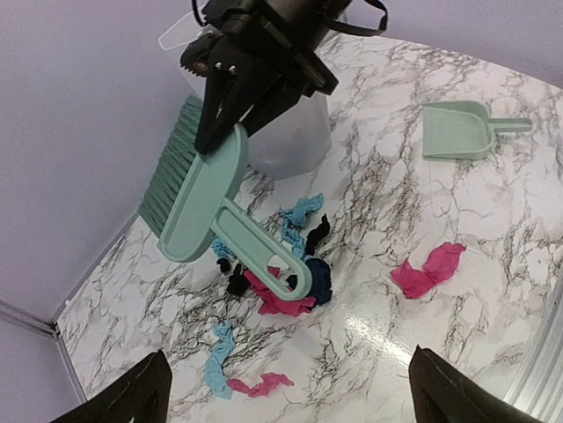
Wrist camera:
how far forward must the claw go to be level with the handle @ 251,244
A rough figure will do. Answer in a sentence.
Projected onto the approach axis, the distance from the fingertips to the handle @ 251,244 comes to 8cm.
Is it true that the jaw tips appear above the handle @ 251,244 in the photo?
No.
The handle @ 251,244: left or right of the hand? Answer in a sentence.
The side of the gripper that the handle @ 251,244 is on is the left.
